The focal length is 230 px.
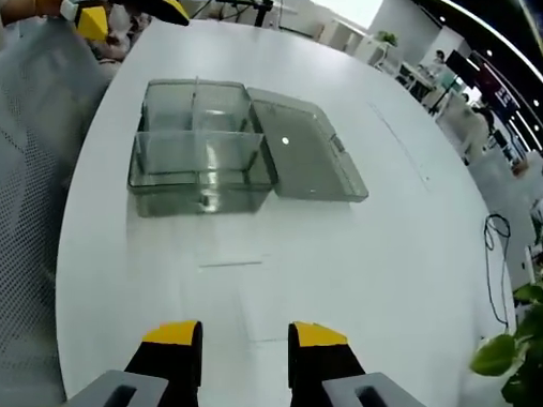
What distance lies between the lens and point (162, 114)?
0.24 m

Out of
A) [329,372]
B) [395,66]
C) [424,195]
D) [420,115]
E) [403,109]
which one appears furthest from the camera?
[395,66]

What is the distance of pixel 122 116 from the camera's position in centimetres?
22.6

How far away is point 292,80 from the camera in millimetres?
411

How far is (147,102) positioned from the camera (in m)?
0.19

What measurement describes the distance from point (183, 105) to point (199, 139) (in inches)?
4.29

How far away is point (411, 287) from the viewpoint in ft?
0.76

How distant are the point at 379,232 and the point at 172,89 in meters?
0.30

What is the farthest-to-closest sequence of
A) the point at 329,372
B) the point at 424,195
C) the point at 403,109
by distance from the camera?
the point at 403,109
the point at 424,195
the point at 329,372

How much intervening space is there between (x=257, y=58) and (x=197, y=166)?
0.37 metres

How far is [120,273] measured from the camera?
0.14 metres

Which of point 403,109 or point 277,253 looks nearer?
point 277,253

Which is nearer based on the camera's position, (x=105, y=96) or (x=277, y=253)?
(x=277, y=253)

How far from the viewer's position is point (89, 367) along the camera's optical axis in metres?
0.09

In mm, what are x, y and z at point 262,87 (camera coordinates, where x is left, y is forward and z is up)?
(10, 354, 201)

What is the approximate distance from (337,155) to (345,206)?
0.06 m

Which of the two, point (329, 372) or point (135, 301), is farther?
point (135, 301)

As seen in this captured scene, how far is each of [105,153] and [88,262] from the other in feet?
0.40

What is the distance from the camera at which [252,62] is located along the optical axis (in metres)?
0.41

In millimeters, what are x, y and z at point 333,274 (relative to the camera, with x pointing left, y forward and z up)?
(-61, 205, -67)

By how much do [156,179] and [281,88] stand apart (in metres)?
0.29

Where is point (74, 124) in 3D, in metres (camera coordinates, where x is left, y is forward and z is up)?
(0.250, 0.198, 0.112)

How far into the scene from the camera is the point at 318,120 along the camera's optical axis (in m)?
0.29
